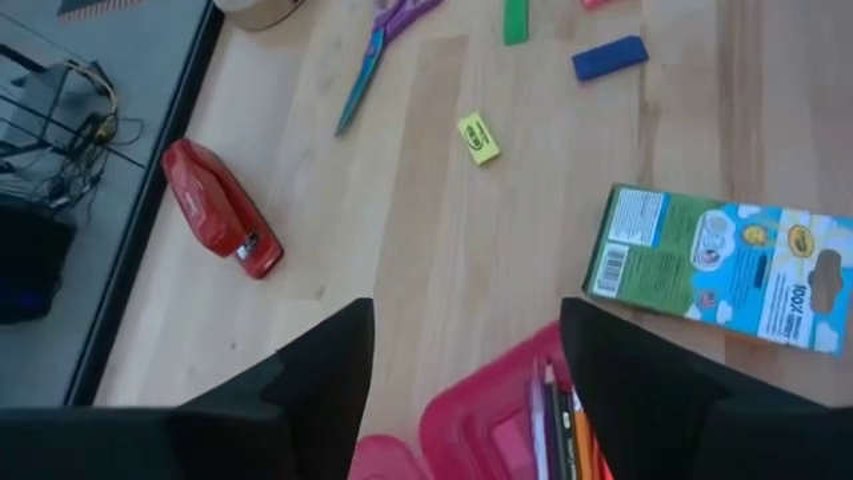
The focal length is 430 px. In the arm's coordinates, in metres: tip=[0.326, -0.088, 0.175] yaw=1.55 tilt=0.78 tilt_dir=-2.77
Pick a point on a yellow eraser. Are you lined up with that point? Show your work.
Yellow eraser: pixel (475, 134)
Where the gripper would land if lowered straight down: (547, 369)
Offset right in the picture ≈ -0.040 m
Offset up in the picture ≈ 0.180 m
Picture right, in the arm's axes = (cos(yaw), sin(yaw)) = (cos(1.55), sin(1.55)) = (0.021, 1.000)
Picture up, in the arm's axes = (-sin(yaw), cos(yaw)) = (-1.000, 0.021)
Move = offset right × picture right + offset up × picture up = -0.040 × (0.021, 1.000) + 0.180 × (-1.000, 0.021) = (-0.181, -0.036) m
New position = tip + move = (0.326, -0.088) + (-0.181, -0.036) = (0.145, -0.124) m
Distance to move = √((-0.181)² + (-0.036)²) = 0.185 m
Lined up (within 0.02 m)? 0.185 ≥ 0.02, so no
